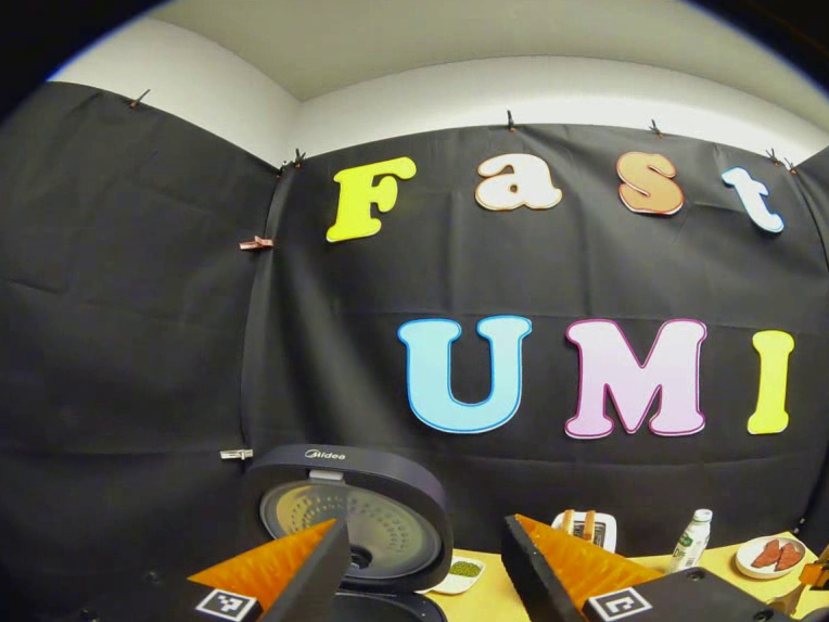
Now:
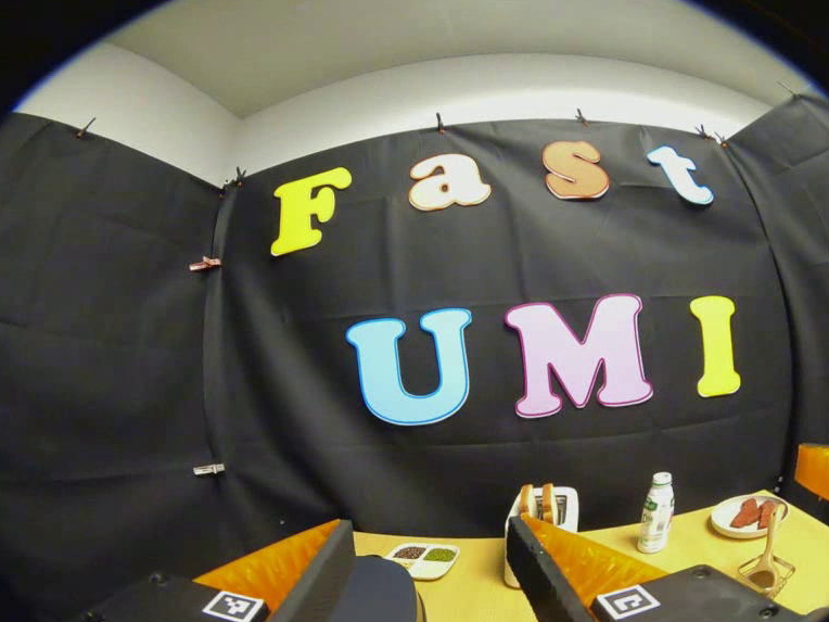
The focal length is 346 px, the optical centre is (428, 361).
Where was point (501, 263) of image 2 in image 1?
[567, 273]
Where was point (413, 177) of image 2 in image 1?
[481, 174]
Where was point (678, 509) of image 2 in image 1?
[709, 546]
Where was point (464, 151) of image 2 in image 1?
[536, 152]
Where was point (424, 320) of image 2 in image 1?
[482, 325]
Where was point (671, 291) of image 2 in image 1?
[736, 321]
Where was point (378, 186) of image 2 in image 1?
[443, 179]
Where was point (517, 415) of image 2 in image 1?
[565, 434]
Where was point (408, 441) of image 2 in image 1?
[449, 448]
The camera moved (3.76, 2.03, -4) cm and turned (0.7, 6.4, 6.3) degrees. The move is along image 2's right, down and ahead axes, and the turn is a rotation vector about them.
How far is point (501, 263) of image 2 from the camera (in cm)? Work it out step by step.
Match in image 1: (567, 273)
Lens distortion: too large to triangulate
Estimated depth ~ 85.7 cm
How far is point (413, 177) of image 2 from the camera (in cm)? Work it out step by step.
Match in image 1: (481, 174)
Lens distortion: too large to triangulate
Estimated depth ~ 91.8 cm
